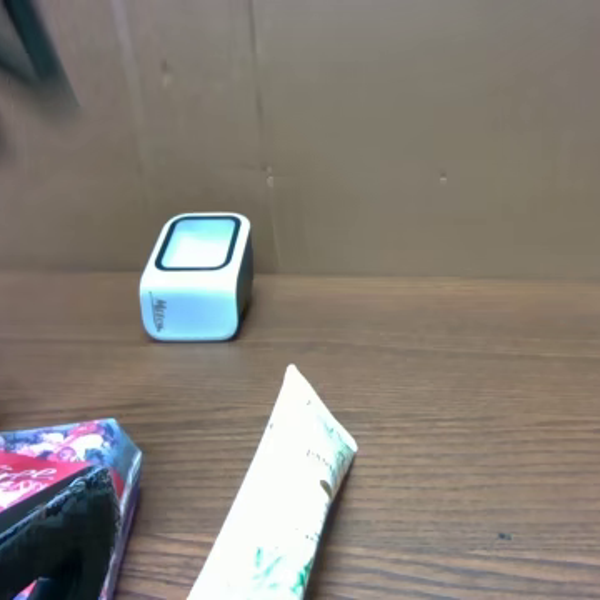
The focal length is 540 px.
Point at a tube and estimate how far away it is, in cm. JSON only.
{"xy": [259, 564], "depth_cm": 24.2}
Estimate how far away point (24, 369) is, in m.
0.467
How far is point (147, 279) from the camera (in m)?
0.488
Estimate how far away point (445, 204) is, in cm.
60.2
